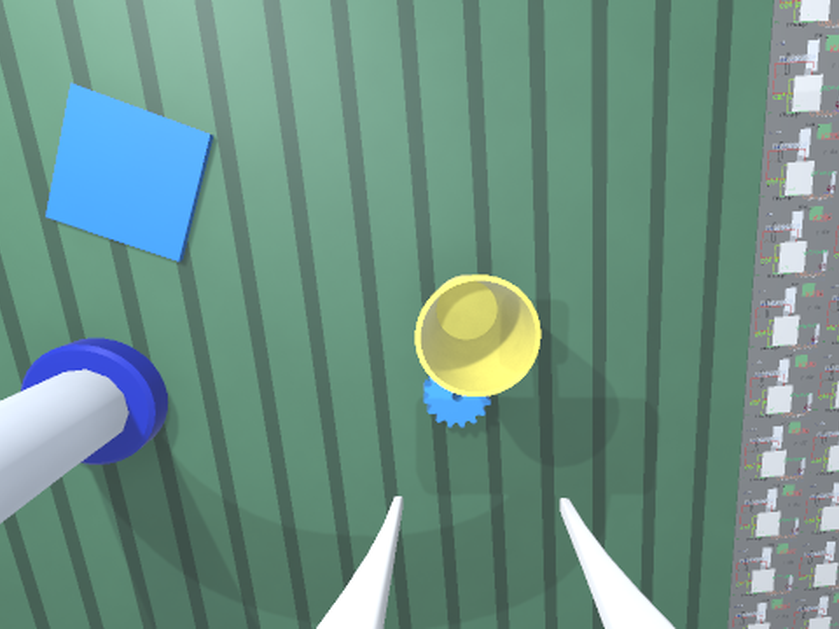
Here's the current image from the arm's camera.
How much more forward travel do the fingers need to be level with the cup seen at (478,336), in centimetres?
~21.9 centimetres
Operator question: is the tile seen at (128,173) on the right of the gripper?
no
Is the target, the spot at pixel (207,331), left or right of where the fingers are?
left
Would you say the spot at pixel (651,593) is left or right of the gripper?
right
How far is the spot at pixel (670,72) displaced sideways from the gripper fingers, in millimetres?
right by 140 millimetres
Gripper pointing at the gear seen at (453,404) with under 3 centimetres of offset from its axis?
no
